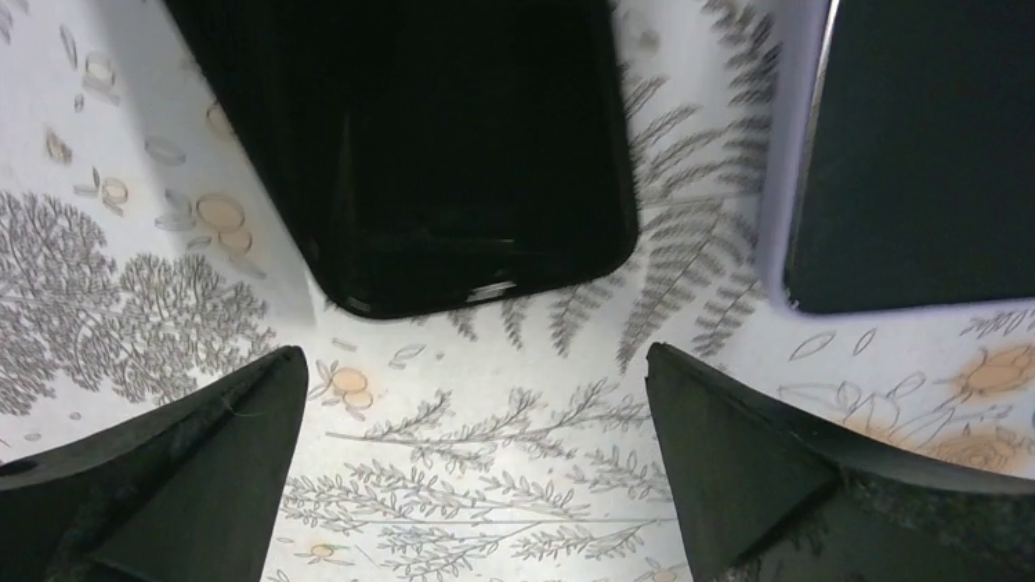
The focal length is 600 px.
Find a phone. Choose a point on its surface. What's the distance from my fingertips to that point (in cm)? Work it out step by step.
Where the fingertips would meet: pixel (475, 357), depth: about 14.9 cm
Phone: pixel (409, 65), depth: about 11.3 cm
Ahead = object depth - fingertip depth = 11.3 - 14.9 = -3.6 cm
Right of the fingertips: about -1.2 cm
Down from the fingertips: about -5.9 cm
Straight-line distance = sqrt(ahead^2 + right^2 + down^2) = sqrt((-3.6)^2 + (-1.2)^2 + (-5.9)^2) = 7.0 cm
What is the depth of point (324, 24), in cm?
10.9
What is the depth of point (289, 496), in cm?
20.7
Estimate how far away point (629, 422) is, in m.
0.180
